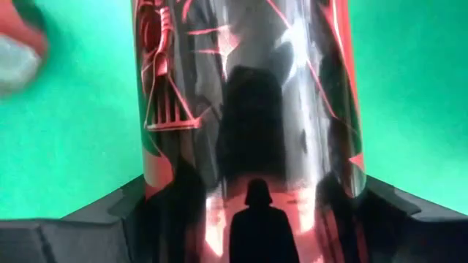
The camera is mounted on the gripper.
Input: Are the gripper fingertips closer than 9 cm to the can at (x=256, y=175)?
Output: Yes
